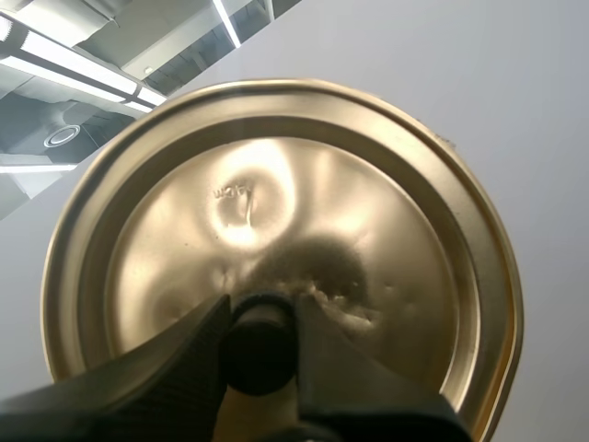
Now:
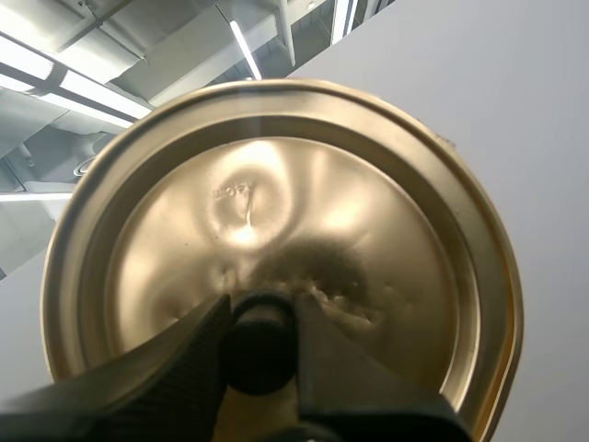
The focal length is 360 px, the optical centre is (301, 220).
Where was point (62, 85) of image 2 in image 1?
[23, 47]
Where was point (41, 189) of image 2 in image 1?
[10, 161]
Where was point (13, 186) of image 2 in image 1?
out of view
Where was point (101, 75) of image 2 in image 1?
[67, 38]
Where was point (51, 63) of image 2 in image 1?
[10, 23]
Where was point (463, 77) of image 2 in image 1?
[444, 35]
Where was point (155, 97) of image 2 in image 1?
[129, 63]
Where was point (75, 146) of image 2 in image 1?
[44, 116]
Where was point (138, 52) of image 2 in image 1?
[107, 12]
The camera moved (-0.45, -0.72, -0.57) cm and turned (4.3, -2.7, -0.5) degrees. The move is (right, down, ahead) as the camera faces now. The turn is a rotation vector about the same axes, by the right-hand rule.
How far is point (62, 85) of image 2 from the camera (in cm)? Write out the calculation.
In image 1: (23, 47)
Lens distortion: small
With the camera's turn undone = (23, 47) rotated by (-4.3, 2.7, 0.5) degrees = (59, 82)
Shift in x = 59 - 62 = -3 px, too small to triangulate
Estimated depth ≈ 145.4 cm
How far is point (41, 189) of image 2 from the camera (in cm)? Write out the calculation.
In image 1: (10, 161)
Lens distortion: small
With the camera's turn undone = (10, 161) rotated by (-4.3, 2.7, 0.5) degrees = (40, 188)
Shift in x = 40 - 41 = -1 px, too small to triangulate
Estimated depth ≈ 215.4 cm
